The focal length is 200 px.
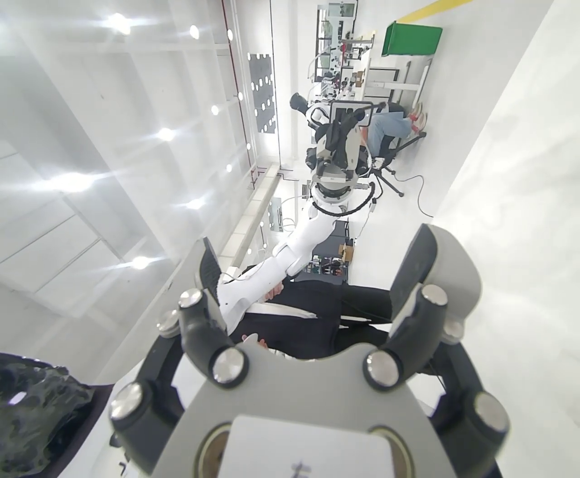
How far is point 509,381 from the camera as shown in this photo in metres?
0.285

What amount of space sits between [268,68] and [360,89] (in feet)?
14.226

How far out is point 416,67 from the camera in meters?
2.323

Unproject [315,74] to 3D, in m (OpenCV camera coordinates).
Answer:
(0.210, -4.044, 5.459)

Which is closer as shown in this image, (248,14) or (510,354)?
(510,354)

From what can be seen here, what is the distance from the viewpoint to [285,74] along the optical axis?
5.474 m

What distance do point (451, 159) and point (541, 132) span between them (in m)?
1.519

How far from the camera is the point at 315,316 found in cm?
98.0

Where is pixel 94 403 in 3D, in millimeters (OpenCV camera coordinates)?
(-405, 343, 380)

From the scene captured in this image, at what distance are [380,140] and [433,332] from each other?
2359 mm

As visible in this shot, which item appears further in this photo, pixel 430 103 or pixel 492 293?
pixel 430 103

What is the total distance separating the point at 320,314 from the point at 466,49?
2137 millimetres

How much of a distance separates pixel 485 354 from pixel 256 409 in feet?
1.452

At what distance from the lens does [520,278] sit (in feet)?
0.937

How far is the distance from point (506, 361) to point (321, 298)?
2.602ft

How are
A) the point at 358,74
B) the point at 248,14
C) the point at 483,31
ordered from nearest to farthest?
the point at 483,31 → the point at 358,74 → the point at 248,14

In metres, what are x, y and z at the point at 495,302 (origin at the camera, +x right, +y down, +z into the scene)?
(0.298, 0.126, 0.322)

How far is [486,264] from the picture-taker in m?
0.344

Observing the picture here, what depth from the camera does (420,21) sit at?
234.3 cm

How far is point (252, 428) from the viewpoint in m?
0.045

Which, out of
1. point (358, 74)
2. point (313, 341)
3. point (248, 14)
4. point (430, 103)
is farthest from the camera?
point (248, 14)

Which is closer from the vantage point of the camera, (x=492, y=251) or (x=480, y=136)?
(x=492, y=251)

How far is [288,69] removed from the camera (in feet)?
17.821
